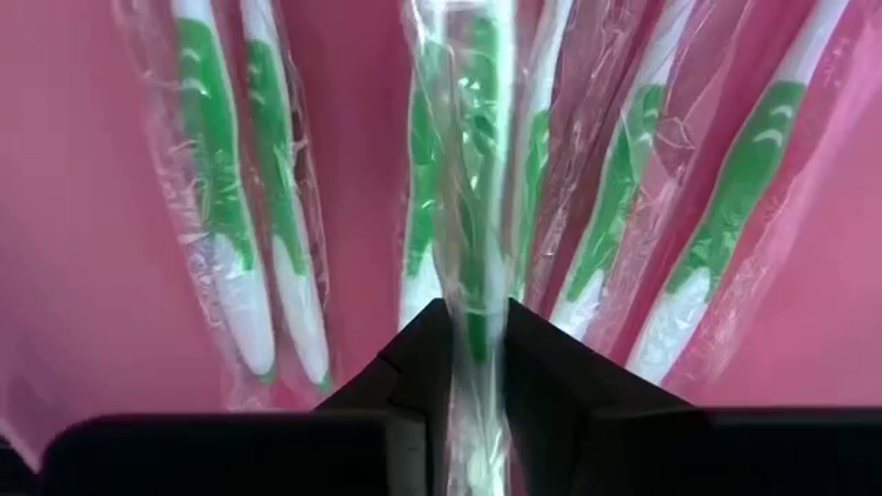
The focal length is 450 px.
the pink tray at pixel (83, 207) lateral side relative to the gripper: left
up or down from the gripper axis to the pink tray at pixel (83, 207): up
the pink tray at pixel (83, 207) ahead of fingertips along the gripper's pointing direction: 0.8 in
